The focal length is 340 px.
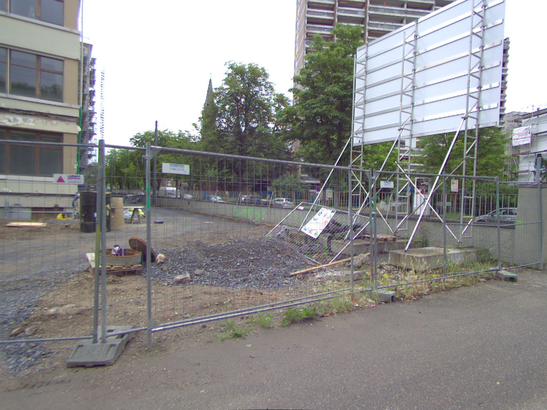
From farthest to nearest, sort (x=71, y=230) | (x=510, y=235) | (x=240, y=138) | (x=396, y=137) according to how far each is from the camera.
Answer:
(x=240, y=138) > (x=71, y=230) > (x=396, y=137) > (x=510, y=235)

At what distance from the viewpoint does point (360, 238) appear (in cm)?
949

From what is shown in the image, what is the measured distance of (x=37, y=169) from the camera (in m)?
19.5

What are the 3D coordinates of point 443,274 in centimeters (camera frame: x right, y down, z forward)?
(313, 123, 614)

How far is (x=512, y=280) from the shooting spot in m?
6.53

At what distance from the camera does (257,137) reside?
27780 mm

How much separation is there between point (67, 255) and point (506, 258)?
35.2 feet

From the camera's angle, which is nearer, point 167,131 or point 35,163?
point 35,163

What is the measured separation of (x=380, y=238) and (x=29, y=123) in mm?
19909

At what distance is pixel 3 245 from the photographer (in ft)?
30.4

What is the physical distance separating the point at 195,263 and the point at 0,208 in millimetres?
18332

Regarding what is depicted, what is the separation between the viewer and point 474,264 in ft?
22.9

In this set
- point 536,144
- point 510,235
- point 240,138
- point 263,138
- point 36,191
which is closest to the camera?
point 510,235

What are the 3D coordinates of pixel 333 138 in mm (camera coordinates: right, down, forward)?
(3621, -3880, 20296)

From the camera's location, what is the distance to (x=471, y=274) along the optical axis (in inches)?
269

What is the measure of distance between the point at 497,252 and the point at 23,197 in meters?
22.5

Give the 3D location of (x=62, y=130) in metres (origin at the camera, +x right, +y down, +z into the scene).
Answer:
(-12.33, -4.18, 19.86)

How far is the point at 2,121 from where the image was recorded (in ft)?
60.3

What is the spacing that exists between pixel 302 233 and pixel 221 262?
13.9ft

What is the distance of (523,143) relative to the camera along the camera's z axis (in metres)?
39.1

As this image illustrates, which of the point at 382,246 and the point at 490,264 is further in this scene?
the point at 382,246

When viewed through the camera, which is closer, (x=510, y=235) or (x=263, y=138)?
(x=510, y=235)

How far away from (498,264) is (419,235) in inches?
101
